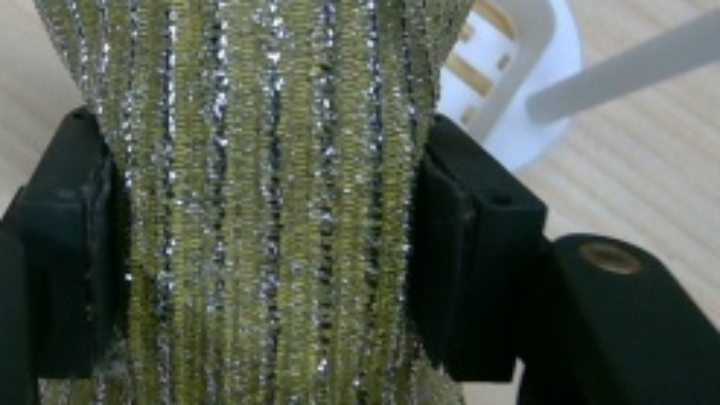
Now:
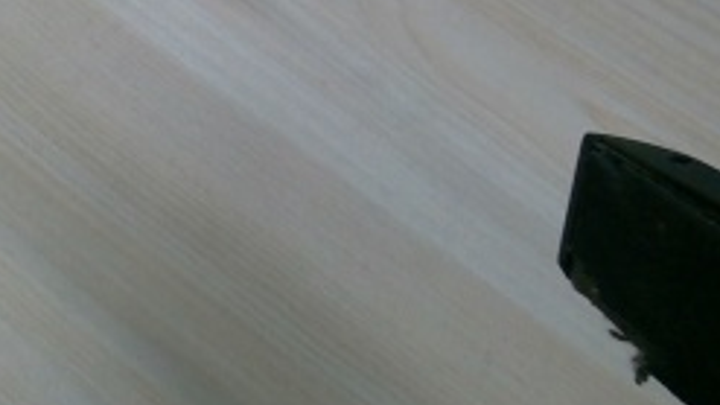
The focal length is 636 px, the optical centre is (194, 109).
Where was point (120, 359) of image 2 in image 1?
out of view
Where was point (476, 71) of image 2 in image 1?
out of view
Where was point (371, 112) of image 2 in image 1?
out of view
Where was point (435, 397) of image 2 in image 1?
out of view
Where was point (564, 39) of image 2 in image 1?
out of view
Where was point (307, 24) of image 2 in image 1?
out of view
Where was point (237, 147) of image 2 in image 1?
out of view
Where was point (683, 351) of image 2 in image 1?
on the gripper
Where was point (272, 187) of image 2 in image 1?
out of view
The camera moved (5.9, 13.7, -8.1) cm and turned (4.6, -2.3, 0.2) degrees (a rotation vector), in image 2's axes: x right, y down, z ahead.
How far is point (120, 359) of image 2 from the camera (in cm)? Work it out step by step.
Match in image 1: out of view, so can't triangulate
Estimated depth ~ 17.9 cm
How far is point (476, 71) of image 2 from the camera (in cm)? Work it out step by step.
Match in image 1: out of view, so can't triangulate
Estimated depth ~ 20.9 cm
